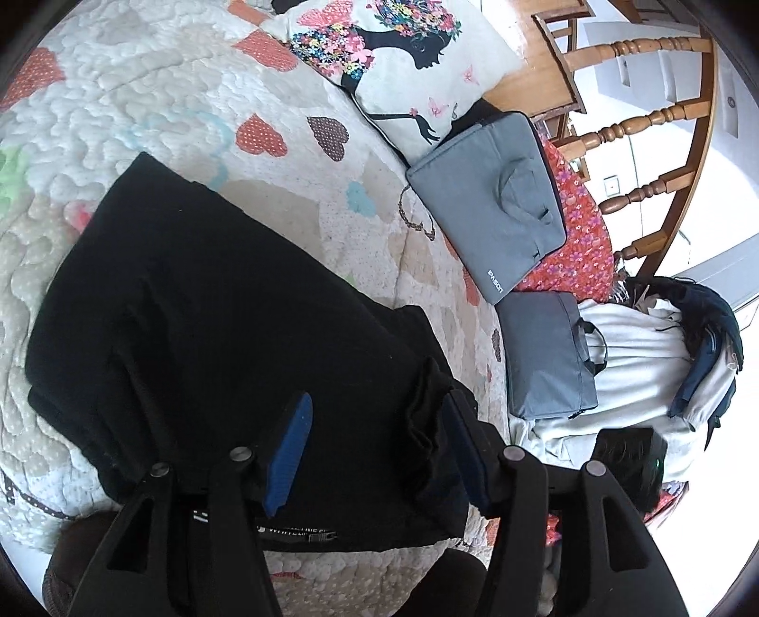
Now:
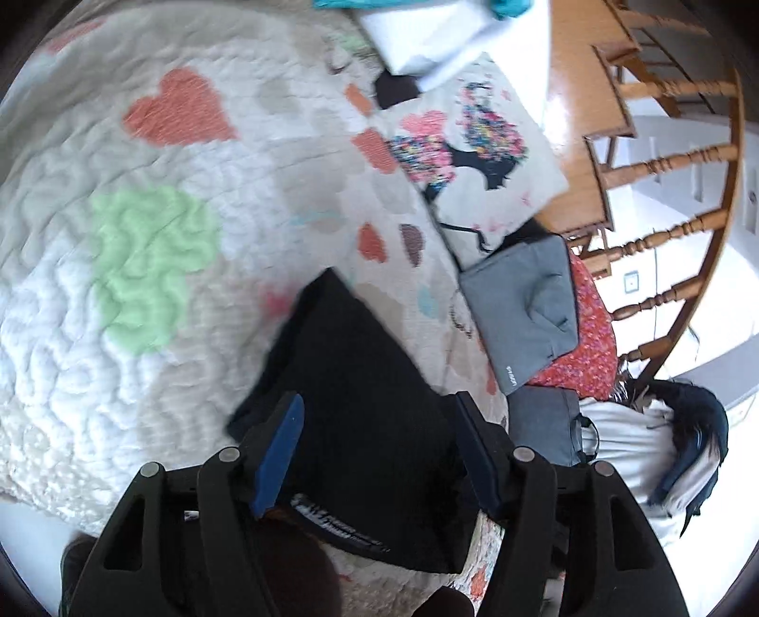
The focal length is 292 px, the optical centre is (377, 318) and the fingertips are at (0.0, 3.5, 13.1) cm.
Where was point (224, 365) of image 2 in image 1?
[25, 315]
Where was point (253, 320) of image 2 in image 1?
[58, 249]
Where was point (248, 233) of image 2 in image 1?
[61, 158]
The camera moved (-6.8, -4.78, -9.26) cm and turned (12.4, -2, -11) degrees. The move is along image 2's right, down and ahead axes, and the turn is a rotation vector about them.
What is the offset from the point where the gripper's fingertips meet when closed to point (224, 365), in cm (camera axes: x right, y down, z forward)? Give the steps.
Match in image 1: (25, 315)
Lens distortion: too large to triangulate
Depth by eye ≈ 15.6 cm
Right of the camera ≈ -9.2 cm
Down from the camera ≈ 2.8 cm
Offset = (right, down, depth) - fingertips = (-9.2, 2.8, 15.6) - (0.0, 3.5, 13.1) = (-9.2, -0.7, 2.5) cm
Would closing now pinch that exact spot? no
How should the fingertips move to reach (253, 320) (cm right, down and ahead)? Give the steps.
Match in image 1: (58, 249)
Lens distortion: too large to triangulate
Depth by eye ≈ 18.0 cm
Right of the camera ≈ -8.2 cm
Down from the camera ≈ 0.1 cm
Offset = (right, down, depth) - fingertips = (-8.2, 0.1, 18.0) - (0.0, 3.5, 13.1) = (-8.2, -3.4, 4.9) cm
Would closing now pinch that exact spot? no
